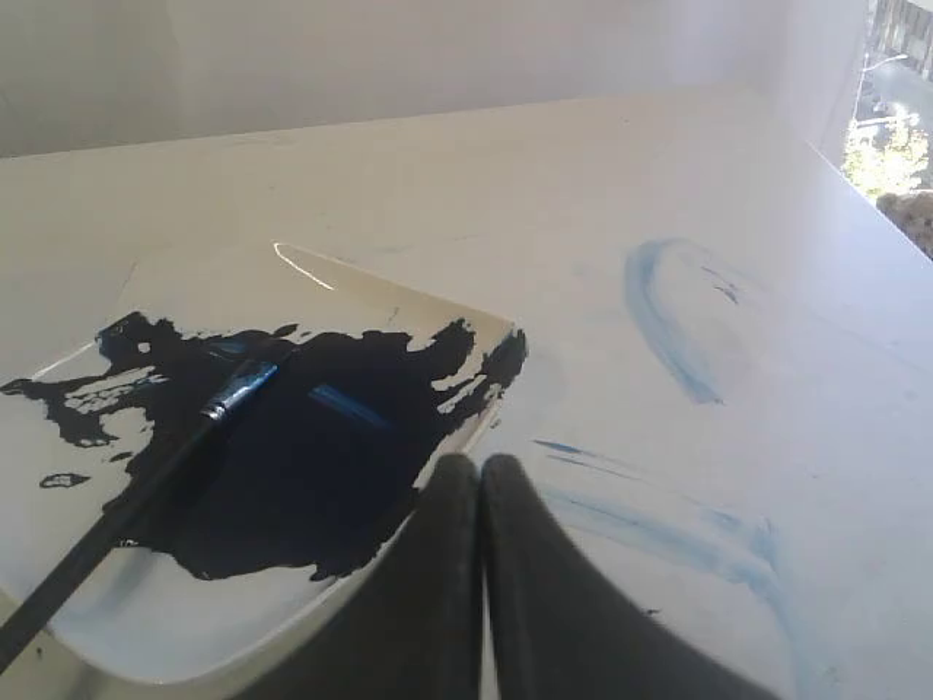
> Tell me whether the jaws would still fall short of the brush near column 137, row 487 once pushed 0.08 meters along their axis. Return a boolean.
true
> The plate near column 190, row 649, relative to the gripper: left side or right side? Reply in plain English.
With respect to the fingers, the plate near column 190, row 649 is located on the left.
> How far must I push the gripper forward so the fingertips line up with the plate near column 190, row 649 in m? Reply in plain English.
Projected onto the approach axis, the distance from the fingertips to the plate near column 190, row 649 comes to 0.111 meters.
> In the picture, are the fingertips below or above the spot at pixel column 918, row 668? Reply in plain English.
The fingertips appear above the spot at pixel column 918, row 668 in the picture.
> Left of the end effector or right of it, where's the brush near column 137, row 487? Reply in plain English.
In the photo, the brush near column 137, row 487 is found to the left of the gripper.
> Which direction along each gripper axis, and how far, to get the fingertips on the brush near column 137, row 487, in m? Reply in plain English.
Measured from the fingertips in gripper coordinates, the brush near column 137, row 487 lies 0.148 meters to the left, 0.113 meters down and 0.183 meters forward.
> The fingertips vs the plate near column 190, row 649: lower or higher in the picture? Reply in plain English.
The fingertips are higher in the picture.
